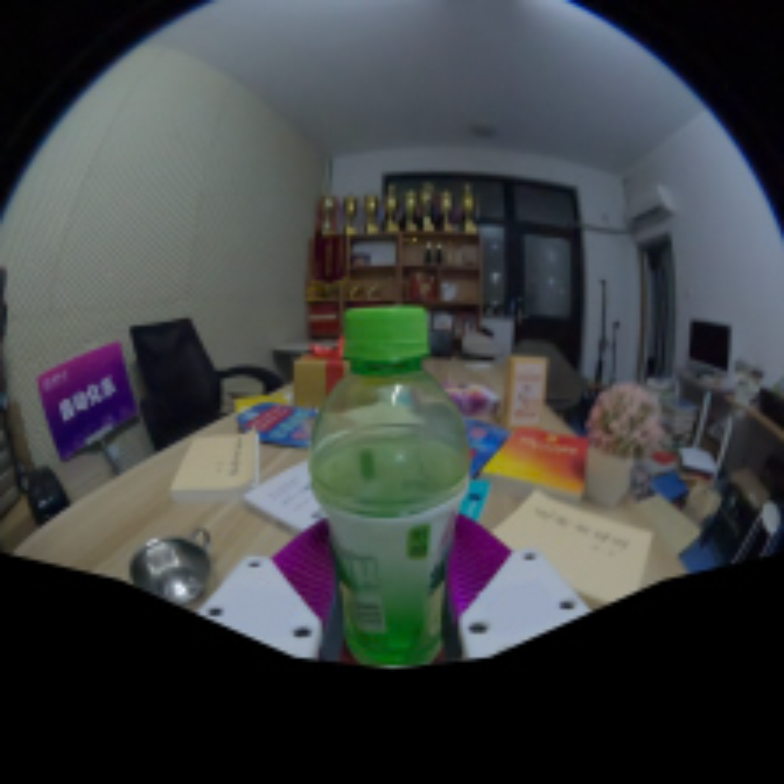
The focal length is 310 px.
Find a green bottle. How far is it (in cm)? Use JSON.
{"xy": [390, 460], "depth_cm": 8.6}
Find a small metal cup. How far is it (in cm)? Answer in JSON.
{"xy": [176, 568], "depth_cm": 16.4}
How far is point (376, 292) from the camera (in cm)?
298.4
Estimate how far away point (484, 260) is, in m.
2.985
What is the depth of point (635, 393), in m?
0.299
